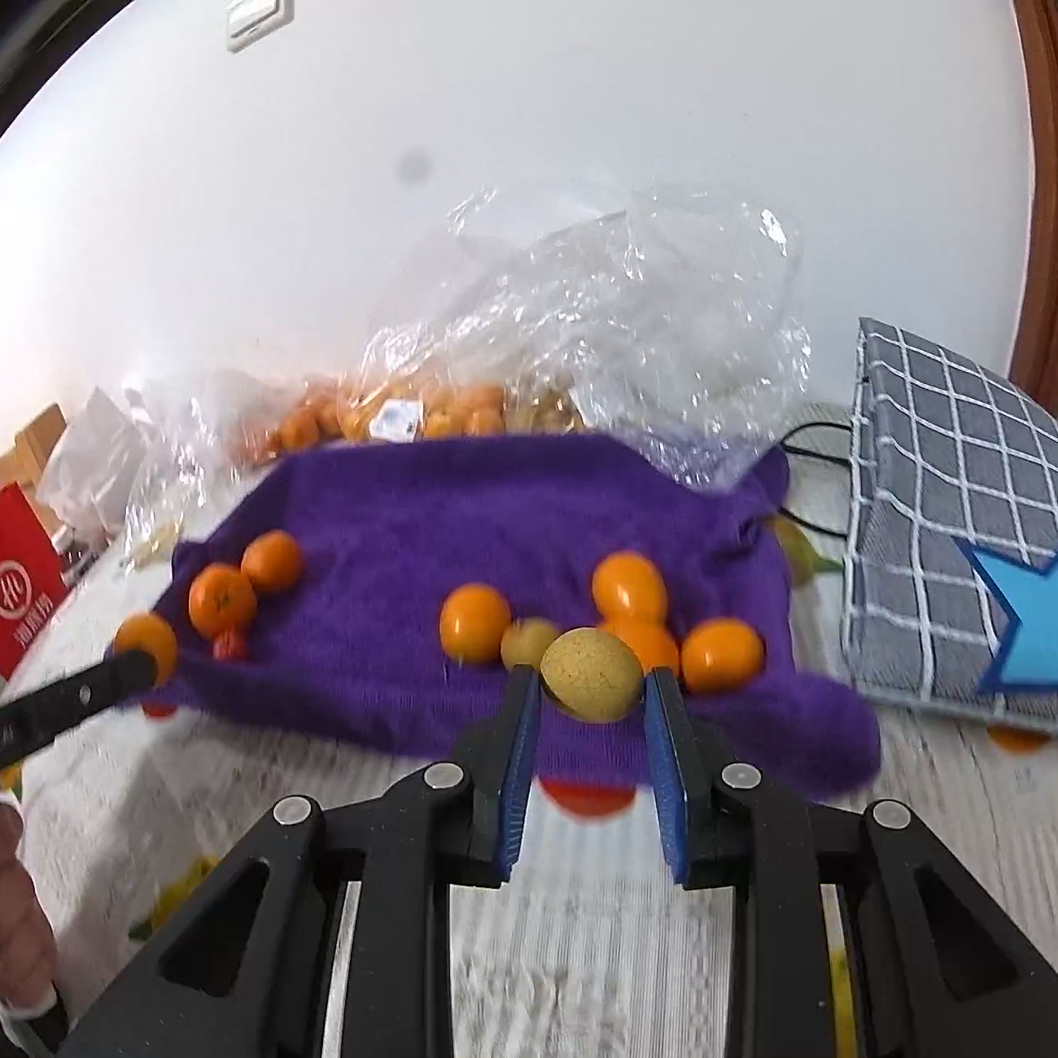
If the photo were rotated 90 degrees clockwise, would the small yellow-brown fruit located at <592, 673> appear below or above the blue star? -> above
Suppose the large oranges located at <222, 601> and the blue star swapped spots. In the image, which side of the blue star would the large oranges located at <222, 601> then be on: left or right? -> right
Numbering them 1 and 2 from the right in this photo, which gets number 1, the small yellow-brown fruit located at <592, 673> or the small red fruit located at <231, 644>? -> the small yellow-brown fruit
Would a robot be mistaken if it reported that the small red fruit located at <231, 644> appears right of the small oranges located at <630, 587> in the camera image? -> yes
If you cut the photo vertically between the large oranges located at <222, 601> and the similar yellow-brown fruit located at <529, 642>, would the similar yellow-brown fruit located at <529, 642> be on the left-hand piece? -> no
